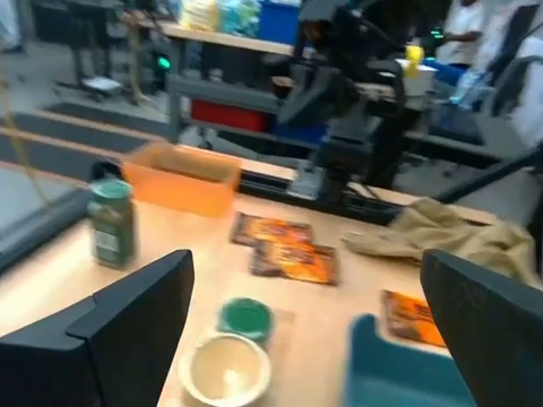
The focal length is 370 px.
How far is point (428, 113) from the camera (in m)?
1.17
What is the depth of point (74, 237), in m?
0.52
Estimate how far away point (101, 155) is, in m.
2.83
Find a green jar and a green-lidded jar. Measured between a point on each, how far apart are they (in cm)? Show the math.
Green jar: at (111, 209), depth ≈ 43.7 cm
Green-lidded jar: at (247, 315), depth ≈ 29.3 cm
Difference across the image ≈ 19.1 cm
Depth difference = 43.7 - 29.3 = 14.4 cm
Straight-line distance = √(difference across the image² + depth difference²) = √(19.1² + 14.4²) = 23.9 cm
